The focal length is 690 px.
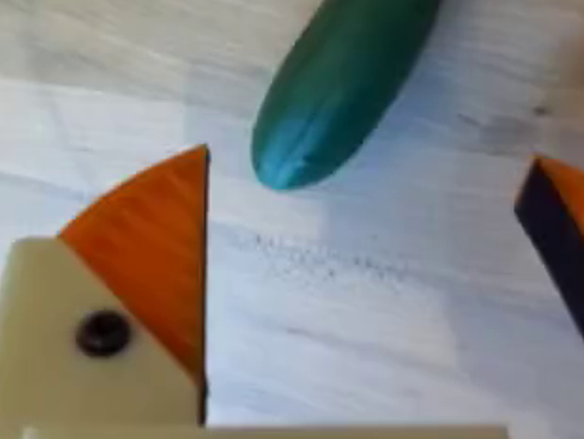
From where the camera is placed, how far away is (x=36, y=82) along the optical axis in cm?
26.7

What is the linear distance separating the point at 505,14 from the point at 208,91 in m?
0.100

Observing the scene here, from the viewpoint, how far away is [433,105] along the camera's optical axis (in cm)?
22.7

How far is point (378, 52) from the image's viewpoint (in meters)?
0.197

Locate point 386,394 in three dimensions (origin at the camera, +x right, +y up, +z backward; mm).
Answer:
(35, -66, -273)

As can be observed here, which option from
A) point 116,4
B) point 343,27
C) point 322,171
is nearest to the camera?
point 343,27

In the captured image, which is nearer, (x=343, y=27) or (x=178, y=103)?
(x=343, y=27)

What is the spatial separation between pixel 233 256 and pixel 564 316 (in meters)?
0.115

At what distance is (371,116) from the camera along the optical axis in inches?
8.18

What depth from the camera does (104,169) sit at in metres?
0.272

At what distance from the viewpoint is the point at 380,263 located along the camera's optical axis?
0.252 meters

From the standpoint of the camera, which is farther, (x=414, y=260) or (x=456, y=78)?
(x=414, y=260)

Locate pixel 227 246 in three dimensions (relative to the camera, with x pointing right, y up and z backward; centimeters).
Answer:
(-2.5, -1.1, -26.9)

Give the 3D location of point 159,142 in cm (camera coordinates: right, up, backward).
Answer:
(-5.1, 2.9, -26.0)

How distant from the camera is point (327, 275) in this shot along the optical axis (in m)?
0.261

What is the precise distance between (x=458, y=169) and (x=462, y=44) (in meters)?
0.040

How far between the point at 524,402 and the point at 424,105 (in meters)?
0.110

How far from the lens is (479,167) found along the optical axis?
23.0cm

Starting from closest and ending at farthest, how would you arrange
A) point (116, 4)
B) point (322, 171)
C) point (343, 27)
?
point (343, 27), point (322, 171), point (116, 4)

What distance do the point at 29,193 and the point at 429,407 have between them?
0.184 metres

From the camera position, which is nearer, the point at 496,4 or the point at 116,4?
the point at 496,4

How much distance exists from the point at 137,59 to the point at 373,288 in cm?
12.1

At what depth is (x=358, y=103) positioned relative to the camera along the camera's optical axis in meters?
0.202
